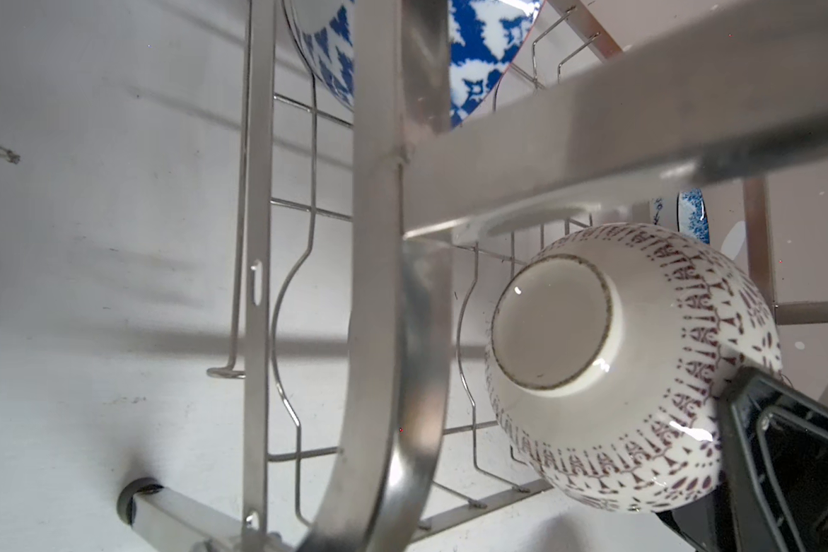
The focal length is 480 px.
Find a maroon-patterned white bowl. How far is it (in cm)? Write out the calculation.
Pixel: (626, 366)
Endpoints: (553, 486), (694, 239)
Size in pixels = √((694 − 553)² + (486 − 239)²) = 284 px
Real size ≈ 9.8 cm
Distance = focal length × real size ÷ size in pixels = 480 × 9.8 ÷ 284 = 16.6 cm
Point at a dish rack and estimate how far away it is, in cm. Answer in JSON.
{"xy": [391, 380], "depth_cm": 6.9}
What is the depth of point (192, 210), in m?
0.197
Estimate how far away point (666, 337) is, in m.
0.154
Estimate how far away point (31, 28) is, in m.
0.163
